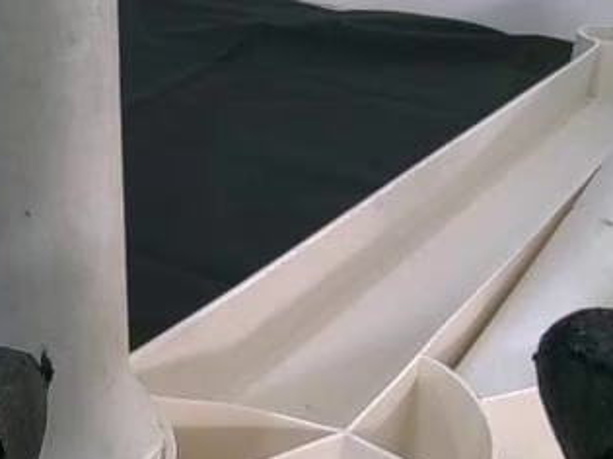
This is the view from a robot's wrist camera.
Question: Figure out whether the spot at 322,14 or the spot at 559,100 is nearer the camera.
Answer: the spot at 559,100

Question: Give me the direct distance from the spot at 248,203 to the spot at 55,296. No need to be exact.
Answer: approx. 267 mm

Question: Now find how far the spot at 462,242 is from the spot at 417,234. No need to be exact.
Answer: approx. 24 mm

